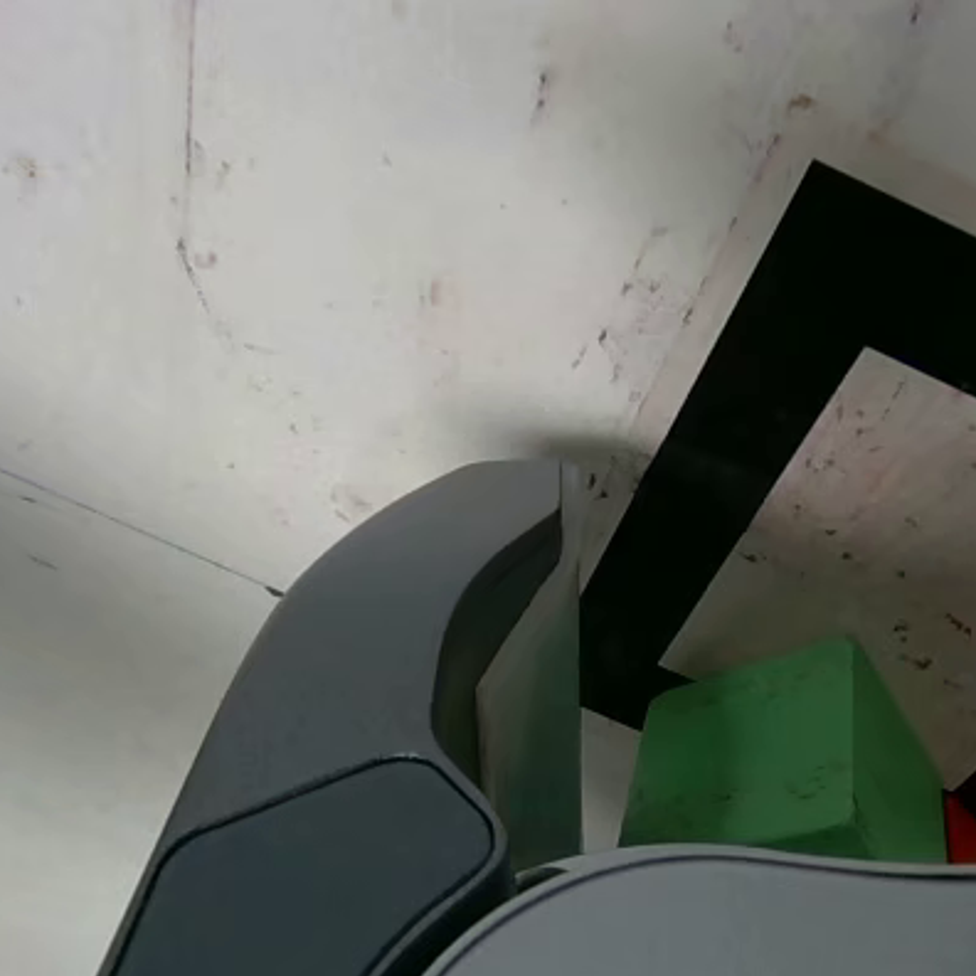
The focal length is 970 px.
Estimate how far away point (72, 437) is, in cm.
17.4
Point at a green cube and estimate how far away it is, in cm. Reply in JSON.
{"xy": [784, 750], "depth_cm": 15.1}
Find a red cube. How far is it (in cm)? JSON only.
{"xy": [972, 831], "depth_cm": 18.2}
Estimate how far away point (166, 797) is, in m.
0.249
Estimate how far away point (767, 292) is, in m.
0.129
